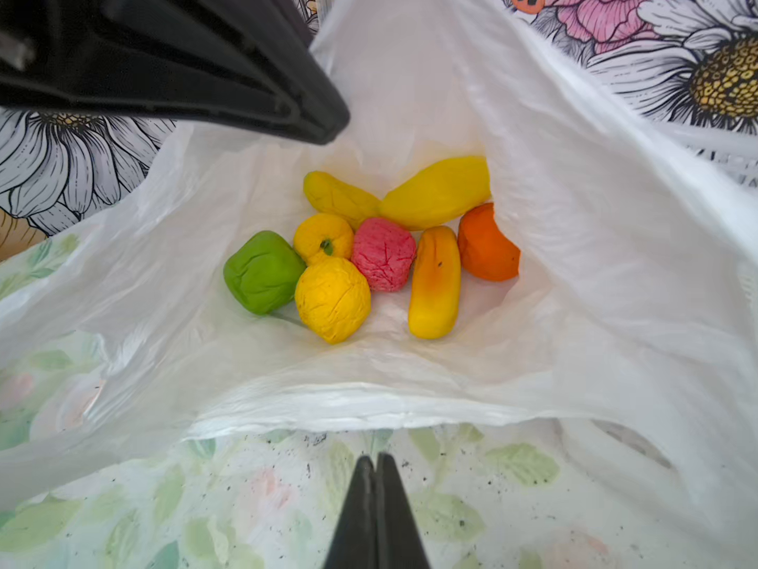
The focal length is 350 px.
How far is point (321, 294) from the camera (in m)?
0.312
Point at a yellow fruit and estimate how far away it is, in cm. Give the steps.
Pixel: (333, 290)
Edges: (305, 270), (360, 325)
Size in the image = √((360 − 305)² + (325 − 270)²) = 78 px
True size ≈ 6.8 cm
Depth = focal length × true size / size in the image = 350 × 6.8 / 78 = 30.5 cm
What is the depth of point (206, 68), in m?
0.083
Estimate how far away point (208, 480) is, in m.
0.277
